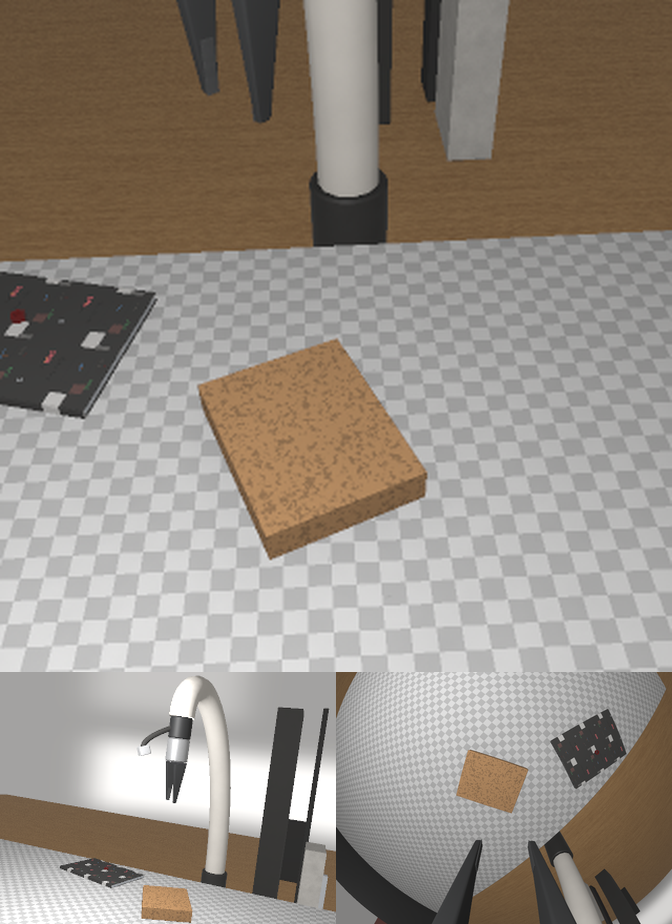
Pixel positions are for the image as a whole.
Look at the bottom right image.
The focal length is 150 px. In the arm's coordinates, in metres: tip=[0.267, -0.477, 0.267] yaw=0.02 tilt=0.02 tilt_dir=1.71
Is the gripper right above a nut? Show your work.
Nut: at (595, 752)
Spot straight below the gripper: (505, 782)
Gap right in the picture ~ 0.261 m
Gap up in the picture ~ 0.097 m
Picture right, in the arm's axes = (cos(yaw), sin(yaw)) = (cos(0.02), sin(0.02)) = (1.000, 0.020)
Picture up, in the arm's axes = (-sin(yaw), cos(yaw)) = (-0.020, 1.000)
Move = gap right * picture right + gap up * picture up = 0.261 * (1.000, 0.020) + 0.097 * (-0.020, 1.000) = (0.259, 0.102) m
New position = tip + move = (0.267, -0.477) + (0.259, 0.102) = (0.526, -0.375) m
Distance to move = sqrt(0.259**2 + 0.102**2) = 0.278 m
Lined up (within 0.02 m)? 0.278 >= 0.02, so no
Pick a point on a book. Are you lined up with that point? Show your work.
Book: at (584, 745)
Spot straight below the gripper: (505, 782)
Gap right in the picture ~ 0.226 m
Gap up in the picture ~ 0.112 m
Picture right, in the arm's axes = (cos(yaw), sin(yaw)) = (cos(0.02), sin(0.02)) = (1.000, 0.020)
Picture up, in the arm's axes = (-sin(yaw), cos(yaw)) = (-0.020, 1.000)
Move = gap right * picture right + gap up * picture up = 0.226 * (1.000, 0.020) + 0.112 * (-0.020, 1.000) = (0.224, 0.117) m
New position = tip + move = (0.267, -0.477) + (0.224, 0.117) = (0.491, -0.360) m
Distance to move = sqrt(0.224**2 + 0.117**2) = 0.253 m
Lined up (within 0.02 m)? 0.253 >= 0.02, so no
